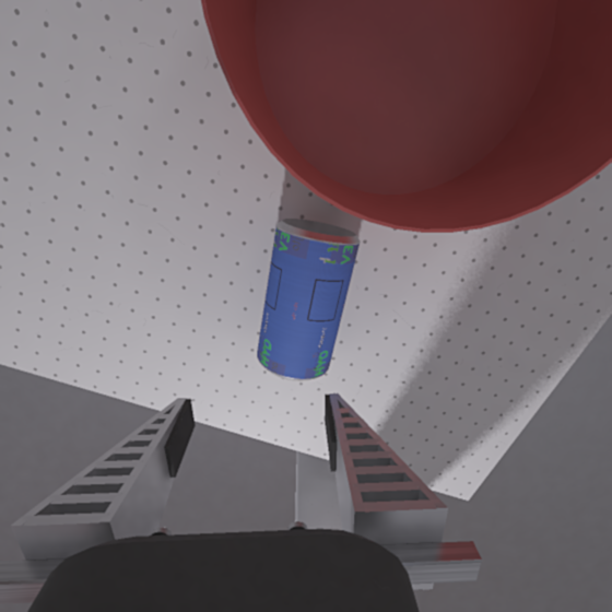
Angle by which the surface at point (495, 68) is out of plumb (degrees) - 90°
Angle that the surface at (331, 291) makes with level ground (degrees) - 30°
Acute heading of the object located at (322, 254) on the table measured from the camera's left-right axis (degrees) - 79°
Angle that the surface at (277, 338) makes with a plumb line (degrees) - 57°
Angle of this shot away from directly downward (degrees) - 22°
